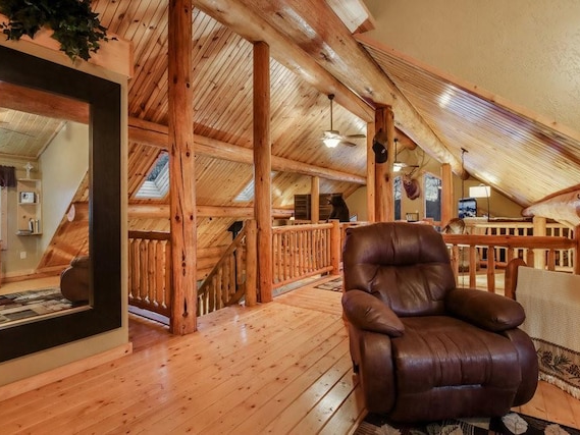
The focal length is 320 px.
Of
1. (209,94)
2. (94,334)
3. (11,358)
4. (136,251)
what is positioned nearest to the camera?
(11,358)

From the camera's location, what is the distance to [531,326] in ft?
6.91

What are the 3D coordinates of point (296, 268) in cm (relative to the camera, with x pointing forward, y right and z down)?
(477, 10, 76)

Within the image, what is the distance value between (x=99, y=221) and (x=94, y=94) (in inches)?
35.1

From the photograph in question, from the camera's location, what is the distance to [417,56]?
2.33m

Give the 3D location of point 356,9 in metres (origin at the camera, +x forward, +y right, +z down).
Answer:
(2.58, 0.54, -1.70)

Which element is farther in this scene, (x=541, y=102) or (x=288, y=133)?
(x=288, y=133)

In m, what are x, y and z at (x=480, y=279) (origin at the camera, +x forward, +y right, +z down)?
(5.03, 3.06, 1.00)

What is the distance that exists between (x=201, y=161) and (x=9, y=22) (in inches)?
169

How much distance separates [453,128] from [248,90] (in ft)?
10.7

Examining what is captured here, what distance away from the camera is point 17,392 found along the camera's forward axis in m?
1.92

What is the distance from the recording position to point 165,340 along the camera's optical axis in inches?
106

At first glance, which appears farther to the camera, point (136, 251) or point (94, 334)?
point (136, 251)

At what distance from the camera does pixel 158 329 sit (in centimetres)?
297

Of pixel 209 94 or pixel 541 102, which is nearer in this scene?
pixel 541 102

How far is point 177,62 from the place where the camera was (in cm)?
276

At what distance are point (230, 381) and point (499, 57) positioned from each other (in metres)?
2.54

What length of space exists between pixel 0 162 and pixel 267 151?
2389mm

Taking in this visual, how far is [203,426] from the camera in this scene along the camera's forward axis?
5.28ft

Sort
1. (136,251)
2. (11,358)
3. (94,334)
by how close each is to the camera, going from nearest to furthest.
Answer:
(11,358) < (94,334) < (136,251)

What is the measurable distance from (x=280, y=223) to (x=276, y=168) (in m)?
3.01

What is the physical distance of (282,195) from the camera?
31.5 feet

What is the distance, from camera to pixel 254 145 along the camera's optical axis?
3747mm
